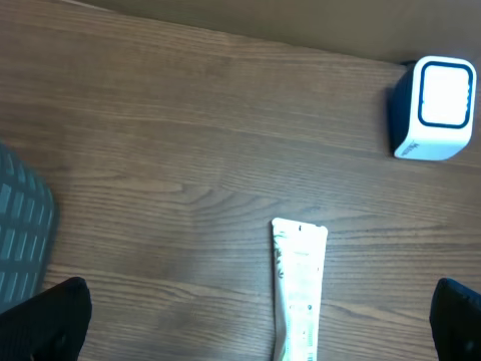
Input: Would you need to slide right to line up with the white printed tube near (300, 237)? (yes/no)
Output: Yes.
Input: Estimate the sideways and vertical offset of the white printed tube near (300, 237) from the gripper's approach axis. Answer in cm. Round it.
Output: Right: 6 centimeters, down: 18 centimeters.
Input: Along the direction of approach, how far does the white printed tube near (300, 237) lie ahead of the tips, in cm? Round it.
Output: Approx. 28 centimeters.
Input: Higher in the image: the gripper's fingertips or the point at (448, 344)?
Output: The gripper's fingertips.
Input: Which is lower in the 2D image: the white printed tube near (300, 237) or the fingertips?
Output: The fingertips.
